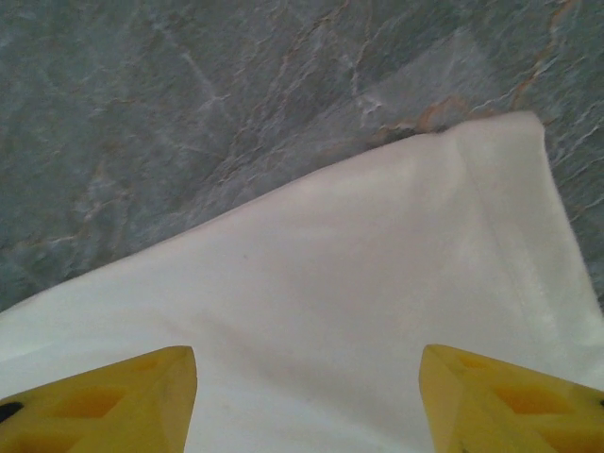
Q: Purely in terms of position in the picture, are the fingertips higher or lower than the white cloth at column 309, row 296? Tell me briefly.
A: The fingertips are lower in the picture.
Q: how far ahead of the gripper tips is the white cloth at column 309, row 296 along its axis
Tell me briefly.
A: 5.0 cm more.
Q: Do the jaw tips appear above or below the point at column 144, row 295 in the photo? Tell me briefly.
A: The jaw tips appear below the point at column 144, row 295 in the photo.
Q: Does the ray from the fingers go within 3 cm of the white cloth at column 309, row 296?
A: Yes
